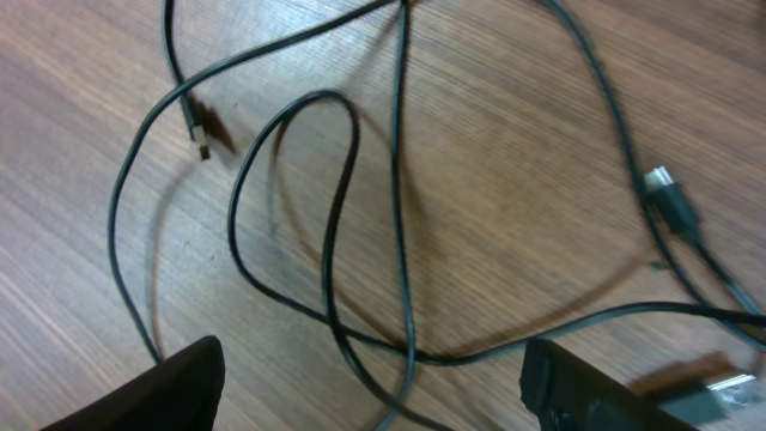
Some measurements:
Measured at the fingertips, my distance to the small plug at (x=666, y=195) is 119 millimeters.
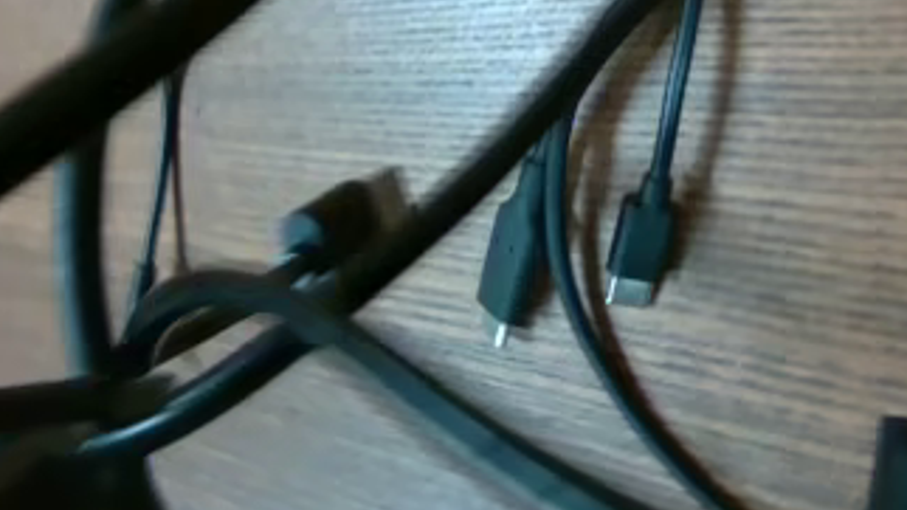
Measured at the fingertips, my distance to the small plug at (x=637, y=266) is 79 millimeters.
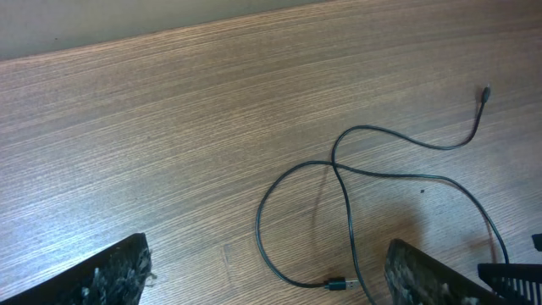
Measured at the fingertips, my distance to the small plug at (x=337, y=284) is 222 millimeters.
